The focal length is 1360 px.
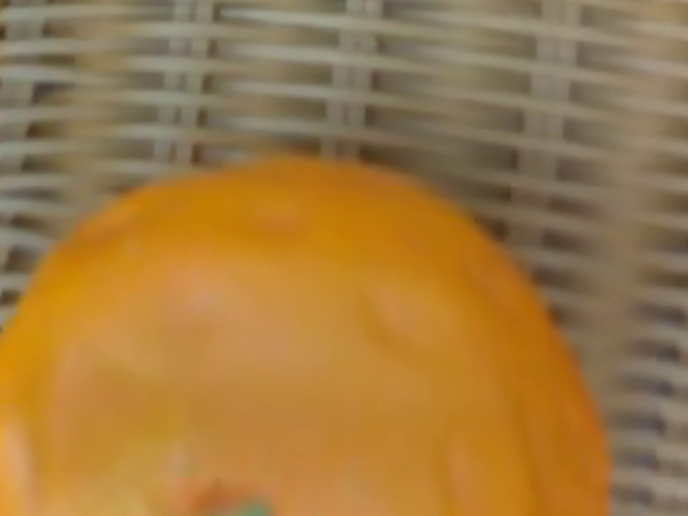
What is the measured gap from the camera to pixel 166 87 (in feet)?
0.63

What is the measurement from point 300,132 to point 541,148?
3.3 centimetres

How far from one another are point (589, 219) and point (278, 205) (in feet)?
0.21

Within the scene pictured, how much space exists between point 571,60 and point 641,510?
63 millimetres

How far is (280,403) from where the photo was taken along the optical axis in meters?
0.14

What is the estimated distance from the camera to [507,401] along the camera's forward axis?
141mm

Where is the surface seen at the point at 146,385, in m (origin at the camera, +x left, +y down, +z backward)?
(0.020, 0.013, -0.142)

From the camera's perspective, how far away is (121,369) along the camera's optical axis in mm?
144

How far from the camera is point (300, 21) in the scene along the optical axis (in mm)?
191

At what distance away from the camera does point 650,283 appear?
0.636 feet

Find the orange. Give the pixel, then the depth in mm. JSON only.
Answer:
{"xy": [289, 435], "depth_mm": 137}

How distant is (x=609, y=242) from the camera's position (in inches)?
7.61

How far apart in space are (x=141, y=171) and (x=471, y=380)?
0.07m

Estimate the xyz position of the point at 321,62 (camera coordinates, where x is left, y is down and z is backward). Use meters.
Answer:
(0.003, -0.027, -0.191)

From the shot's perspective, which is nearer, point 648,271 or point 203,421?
point 203,421

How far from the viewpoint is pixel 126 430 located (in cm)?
14.2

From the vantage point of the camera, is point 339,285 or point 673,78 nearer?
point 339,285
